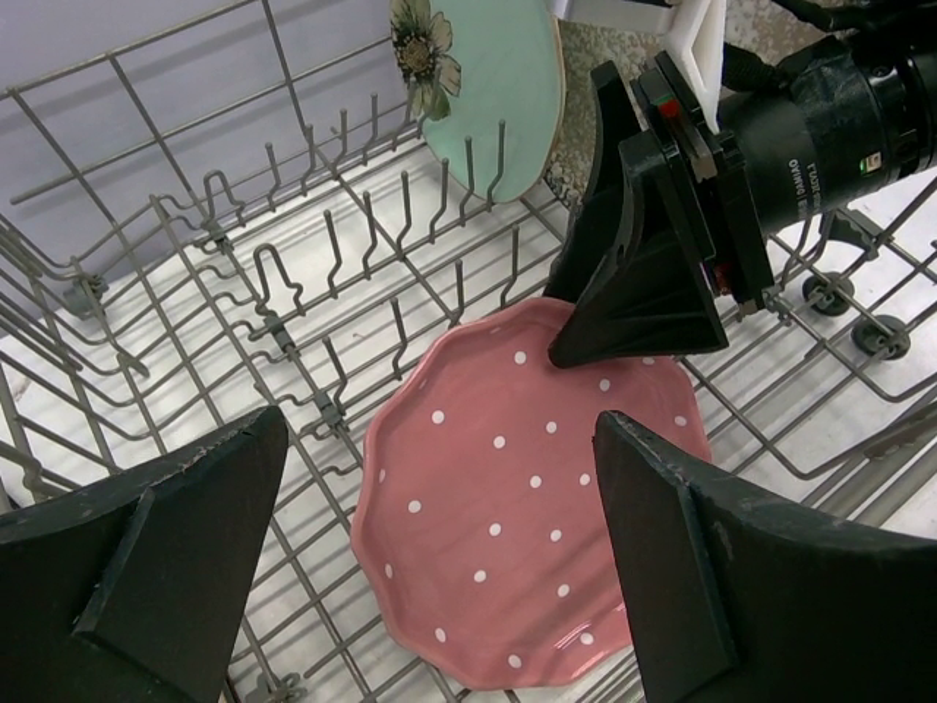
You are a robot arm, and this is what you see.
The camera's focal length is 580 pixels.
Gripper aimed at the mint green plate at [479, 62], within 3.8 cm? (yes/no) No
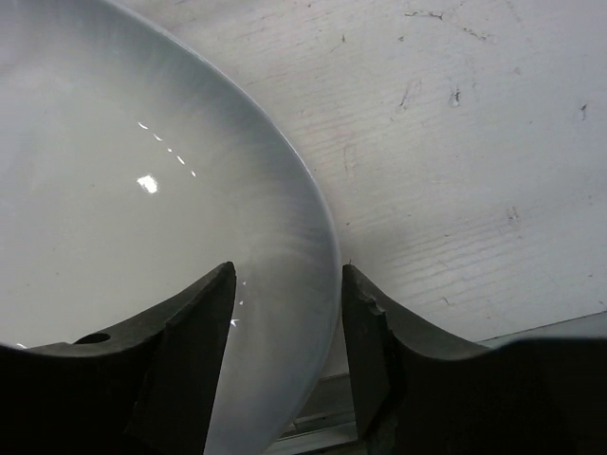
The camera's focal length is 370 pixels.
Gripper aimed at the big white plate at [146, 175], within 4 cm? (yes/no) No
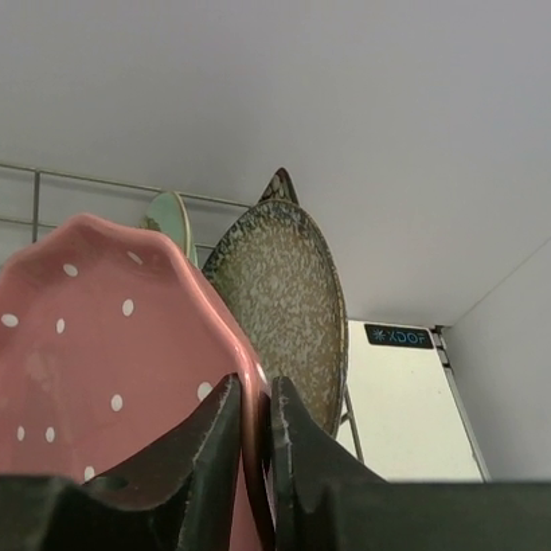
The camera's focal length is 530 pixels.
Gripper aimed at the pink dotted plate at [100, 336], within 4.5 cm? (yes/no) No
